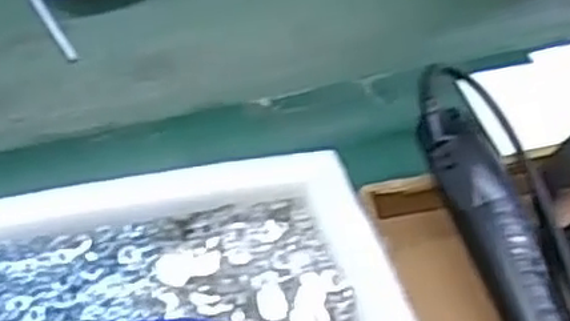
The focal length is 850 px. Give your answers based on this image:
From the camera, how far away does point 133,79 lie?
1.929ft

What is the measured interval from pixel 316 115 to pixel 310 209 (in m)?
0.10

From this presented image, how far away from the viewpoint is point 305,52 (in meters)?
0.62

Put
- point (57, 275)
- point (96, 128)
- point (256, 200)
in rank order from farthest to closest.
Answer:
1. point (96, 128)
2. point (256, 200)
3. point (57, 275)

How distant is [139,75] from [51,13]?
97mm

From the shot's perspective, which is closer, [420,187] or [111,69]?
[420,187]

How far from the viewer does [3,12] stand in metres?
0.62

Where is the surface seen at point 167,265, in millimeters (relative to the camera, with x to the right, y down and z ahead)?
(-64, 57, 462)

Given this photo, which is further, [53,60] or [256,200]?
[53,60]

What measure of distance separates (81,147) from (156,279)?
0.13 meters

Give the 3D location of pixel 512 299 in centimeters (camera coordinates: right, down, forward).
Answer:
(11.7, 7.2, 47.2)

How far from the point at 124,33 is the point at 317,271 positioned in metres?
0.25

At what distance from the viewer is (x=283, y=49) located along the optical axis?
2.037ft

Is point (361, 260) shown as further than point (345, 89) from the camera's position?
No

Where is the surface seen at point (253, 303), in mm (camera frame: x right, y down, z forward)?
(-17, 76, 459)

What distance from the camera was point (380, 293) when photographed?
0.46 m

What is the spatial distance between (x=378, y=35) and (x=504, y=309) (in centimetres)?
25.2

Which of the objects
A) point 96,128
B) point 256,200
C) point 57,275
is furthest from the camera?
point 96,128

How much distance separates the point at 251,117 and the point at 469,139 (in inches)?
5.73

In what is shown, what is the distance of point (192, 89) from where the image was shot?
585mm

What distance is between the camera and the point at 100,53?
0.60m

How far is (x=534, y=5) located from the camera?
2.374 ft

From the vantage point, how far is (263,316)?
456 millimetres
